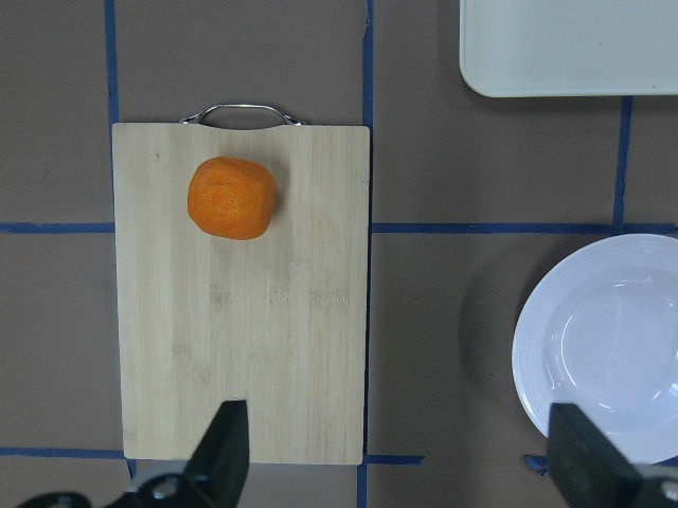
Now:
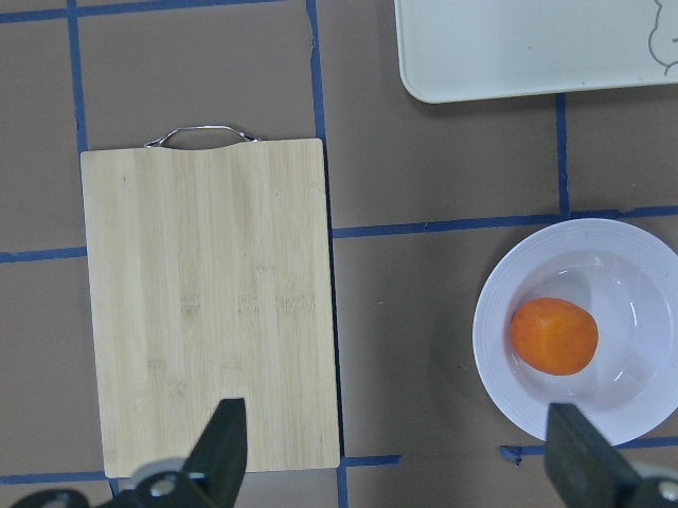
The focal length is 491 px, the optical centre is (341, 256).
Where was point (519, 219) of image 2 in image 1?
[569, 227]
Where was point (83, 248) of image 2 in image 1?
[111, 224]
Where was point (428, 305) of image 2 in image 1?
[466, 309]
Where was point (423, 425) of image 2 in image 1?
[449, 429]
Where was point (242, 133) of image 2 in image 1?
[284, 115]
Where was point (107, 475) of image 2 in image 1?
[126, 456]
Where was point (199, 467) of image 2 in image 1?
on the gripper
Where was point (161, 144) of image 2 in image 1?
[198, 121]
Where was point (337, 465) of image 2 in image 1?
[359, 462]
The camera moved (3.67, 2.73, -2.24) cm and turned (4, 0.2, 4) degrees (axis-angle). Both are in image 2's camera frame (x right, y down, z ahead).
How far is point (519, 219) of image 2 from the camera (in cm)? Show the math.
Match in image 1: (569, 227)
Lens distortion: small
Corrected for the turn = (569, 227) rotated by (-4, -0.2, -4) degrees = (565, 246)
Shift in x = 565 - 519 = 46 px
Pixels from centre = 565 - 341 = 224 px
Depth = (focal length · move right - pixels from centre · move ahead) / shift = (491 · 3.67 - 224 · (-2.24)) / 46 = (1801.97 - (-501.76)) / 46 = 2303.73 / 46 = 50.1 cm
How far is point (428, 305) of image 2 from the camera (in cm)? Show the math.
Match in image 1: (466, 309)
Lens distortion: small
Corrected for the turn = (466, 309) rotated by (-4, -0.2, -4) degrees = (470, 335)
Shift in x = 470 - 428 = 42 px
Pixels from centre = 470 - 341 = 129 px
Depth = (focal length · move right - pixels from centre · move ahead) / shift = (491 · 3.67 - 129 · (-2.24)) / 42 = (1801.97 - (-288.96)) / 42 = 2090.93 / 42 = 49.8 cm
